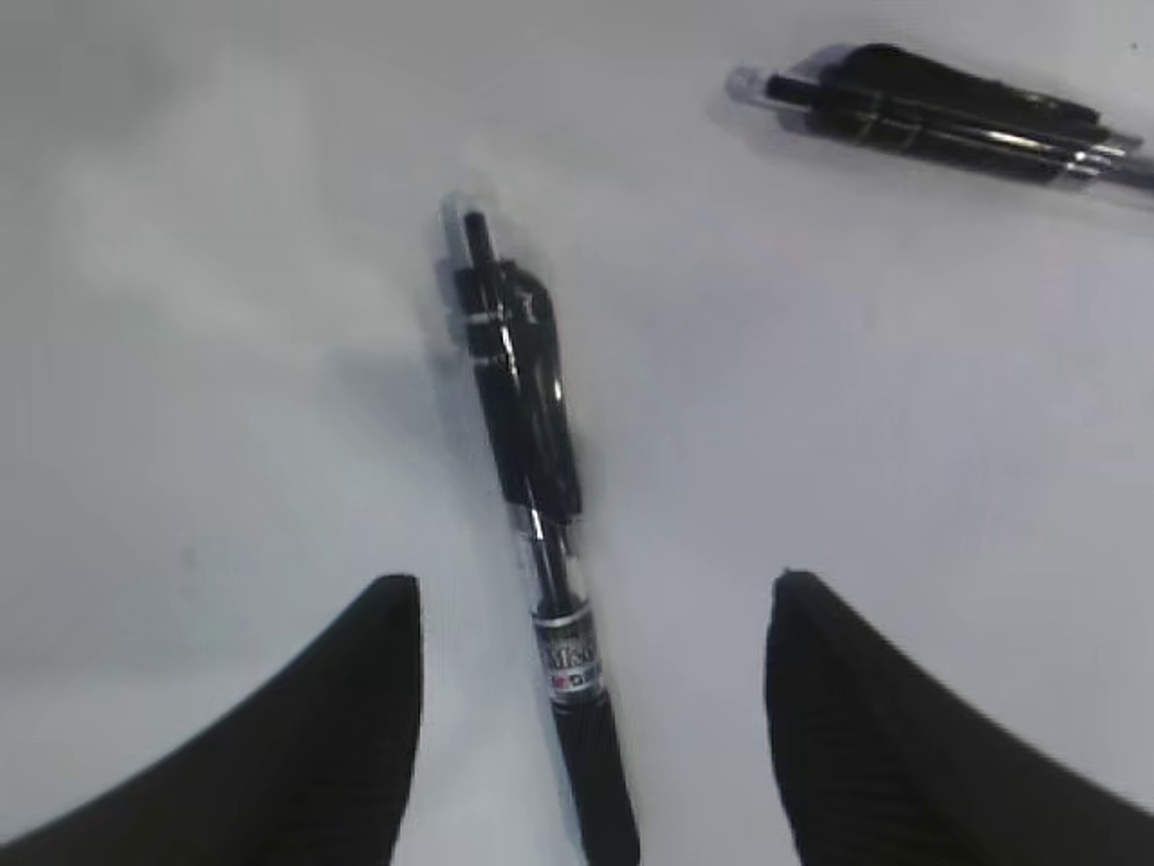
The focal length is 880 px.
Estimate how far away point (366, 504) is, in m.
0.17
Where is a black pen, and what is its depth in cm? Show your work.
Location: (891, 100)
Endpoints: (753, 68), (1138, 153)
Size in the image = sqrt((1138 - 753)^2 + (153 - 68)^2) = 394 px
Physical size: about 6.8 cm
Depth = focal length * physical size / size in the image = 880 * 6.8 / 394 = 15.2 cm
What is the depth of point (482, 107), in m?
0.15
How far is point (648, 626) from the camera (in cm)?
17.6
